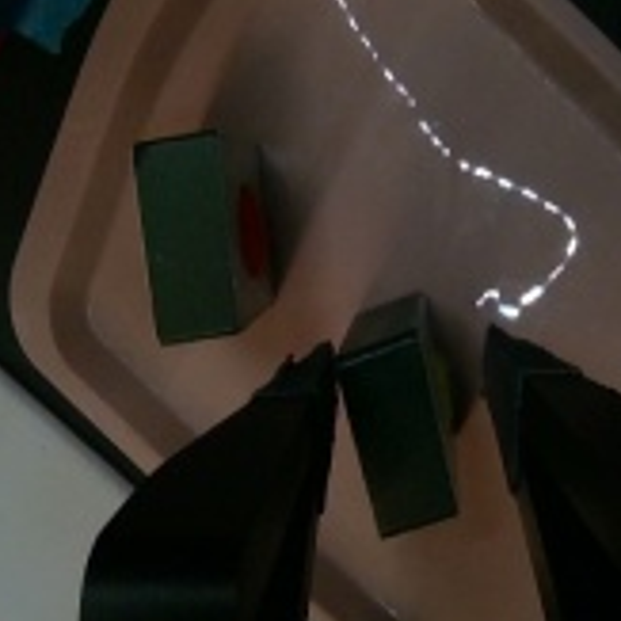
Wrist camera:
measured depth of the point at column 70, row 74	20 centimetres.
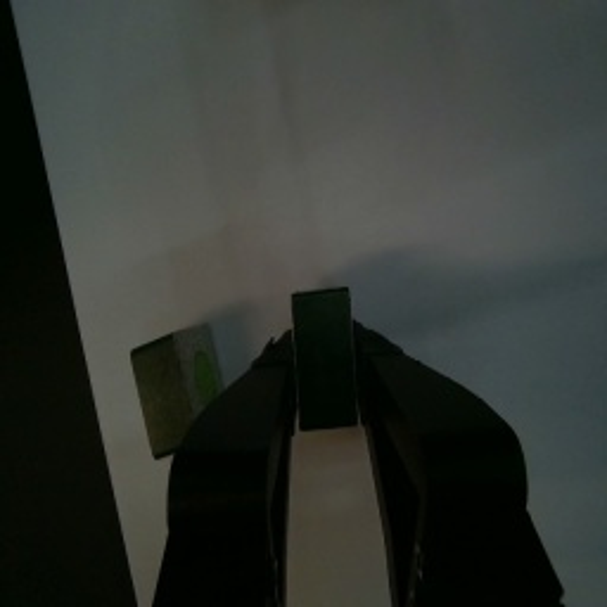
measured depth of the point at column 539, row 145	17 centimetres.
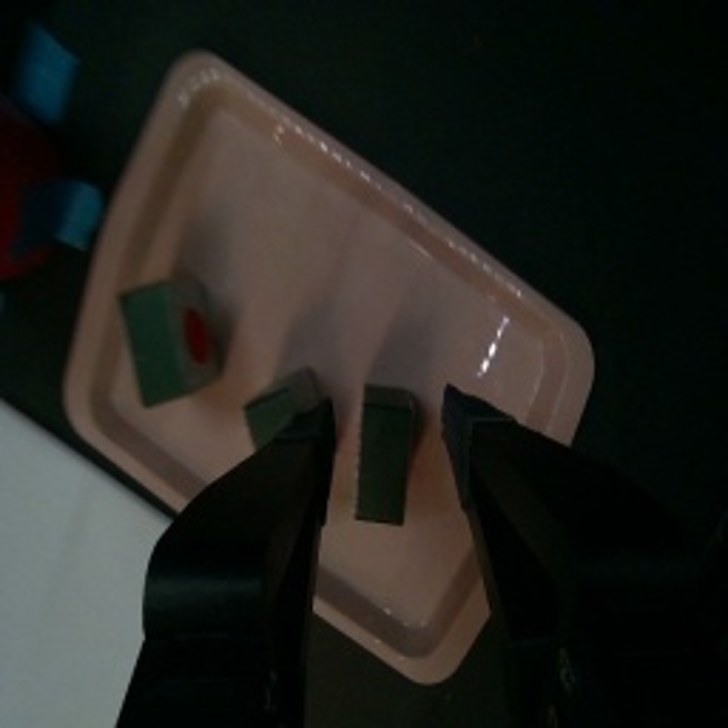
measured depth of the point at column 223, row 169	24 centimetres.
